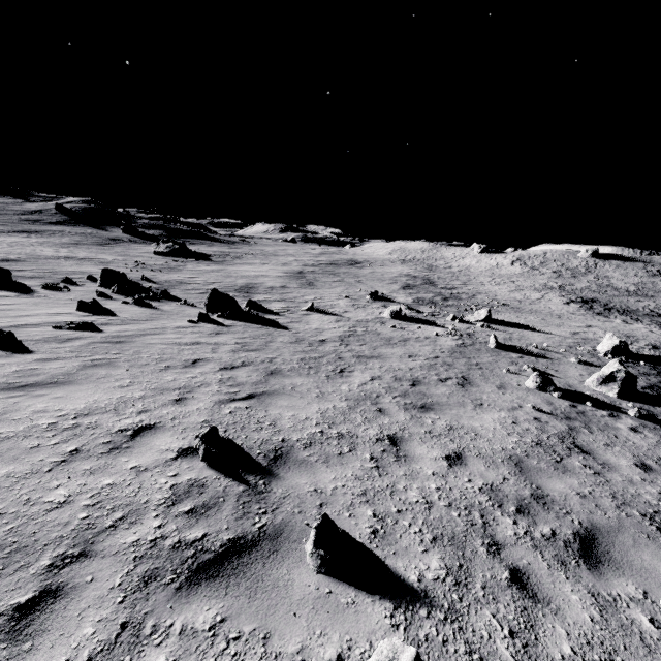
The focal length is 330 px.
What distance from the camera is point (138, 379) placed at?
7.22 m

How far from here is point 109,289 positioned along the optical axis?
21.7m

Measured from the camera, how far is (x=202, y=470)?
4250 mm

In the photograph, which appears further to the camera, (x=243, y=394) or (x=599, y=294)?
(x=599, y=294)

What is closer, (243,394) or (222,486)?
(222,486)

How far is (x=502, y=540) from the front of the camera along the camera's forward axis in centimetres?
379

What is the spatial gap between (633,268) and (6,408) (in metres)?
83.4

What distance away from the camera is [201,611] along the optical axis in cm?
251

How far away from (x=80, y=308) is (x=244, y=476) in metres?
14.9

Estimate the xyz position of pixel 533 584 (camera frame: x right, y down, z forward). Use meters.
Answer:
(1.99, 2.49, 3.24)

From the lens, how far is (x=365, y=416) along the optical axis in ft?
22.3

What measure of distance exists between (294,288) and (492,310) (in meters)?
17.5

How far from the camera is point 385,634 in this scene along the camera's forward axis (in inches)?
100

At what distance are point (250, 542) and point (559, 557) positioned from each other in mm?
3381

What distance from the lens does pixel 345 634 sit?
2498mm

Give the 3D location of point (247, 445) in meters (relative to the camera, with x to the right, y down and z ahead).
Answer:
(-1.26, 1.74, 5.01)

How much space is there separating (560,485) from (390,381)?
183 inches

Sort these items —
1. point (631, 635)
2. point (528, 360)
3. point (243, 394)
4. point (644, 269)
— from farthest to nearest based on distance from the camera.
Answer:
point (644, 269) > point (528, 360) > point (243, 394) > point (631, 635)

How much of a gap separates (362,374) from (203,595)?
737 cm

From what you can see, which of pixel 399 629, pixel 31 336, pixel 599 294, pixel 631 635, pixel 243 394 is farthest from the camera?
pixel 599 294

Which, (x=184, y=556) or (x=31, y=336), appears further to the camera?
(x=31, y=336)

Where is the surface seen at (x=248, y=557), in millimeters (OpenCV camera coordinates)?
(-760, 2098, 3059)

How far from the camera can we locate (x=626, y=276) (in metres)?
56.6
